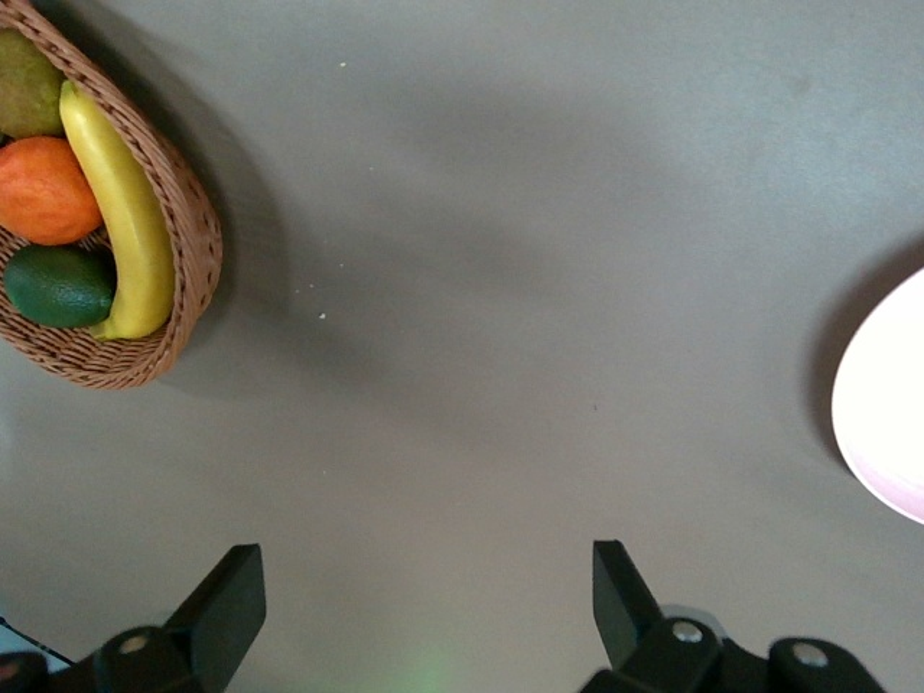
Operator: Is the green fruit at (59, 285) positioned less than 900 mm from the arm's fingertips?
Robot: Yes
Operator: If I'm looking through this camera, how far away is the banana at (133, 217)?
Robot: 387 mm
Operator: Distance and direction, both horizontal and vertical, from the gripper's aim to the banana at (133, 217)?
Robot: Left 219 mm, up 125 mm
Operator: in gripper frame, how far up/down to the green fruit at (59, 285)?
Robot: Up 78 mm
